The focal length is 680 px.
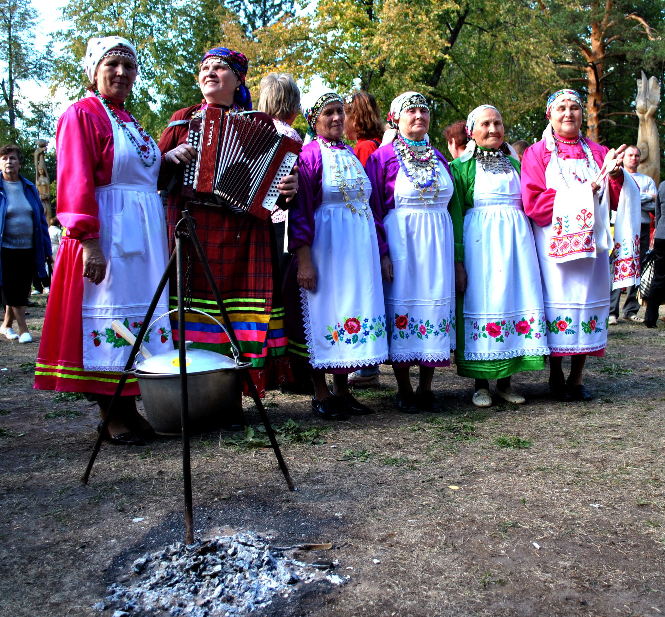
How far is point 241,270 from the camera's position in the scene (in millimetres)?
4171

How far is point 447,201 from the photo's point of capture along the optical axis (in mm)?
4639

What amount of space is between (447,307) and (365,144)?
1520 millimetres

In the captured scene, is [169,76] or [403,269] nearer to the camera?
[403,269]

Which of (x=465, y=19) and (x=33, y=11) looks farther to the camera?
(x=33, y=11)

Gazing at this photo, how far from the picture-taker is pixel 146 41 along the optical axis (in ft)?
88.6

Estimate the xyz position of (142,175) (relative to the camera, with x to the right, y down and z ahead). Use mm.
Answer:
(-1053, -738, 3752)

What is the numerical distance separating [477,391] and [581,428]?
0.88 m

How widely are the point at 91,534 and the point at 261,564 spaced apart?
2.70 ft

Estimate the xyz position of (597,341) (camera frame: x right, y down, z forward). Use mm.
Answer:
(1895, 239, 4821)

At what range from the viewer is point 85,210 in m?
3.49

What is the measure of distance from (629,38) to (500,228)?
22.8 m

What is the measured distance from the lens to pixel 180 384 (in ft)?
9.83

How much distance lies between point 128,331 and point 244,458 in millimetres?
909

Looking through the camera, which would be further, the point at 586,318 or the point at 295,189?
the point at 586,318

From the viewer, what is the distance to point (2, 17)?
3372cm

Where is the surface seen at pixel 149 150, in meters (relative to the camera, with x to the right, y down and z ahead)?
(-1.03, -0.89, 3.80)

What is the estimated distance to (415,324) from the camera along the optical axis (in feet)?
14.9

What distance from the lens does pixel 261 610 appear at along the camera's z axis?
7.04 feet

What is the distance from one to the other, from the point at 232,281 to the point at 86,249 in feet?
3.05

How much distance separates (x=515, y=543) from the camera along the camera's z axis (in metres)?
2.61

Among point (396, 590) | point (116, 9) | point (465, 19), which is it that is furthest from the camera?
point (116, 9)

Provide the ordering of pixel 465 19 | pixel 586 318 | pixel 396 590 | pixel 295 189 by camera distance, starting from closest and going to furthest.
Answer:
pixel 396 590, pixel 295 189, pixel 586 318, pixel 465 19
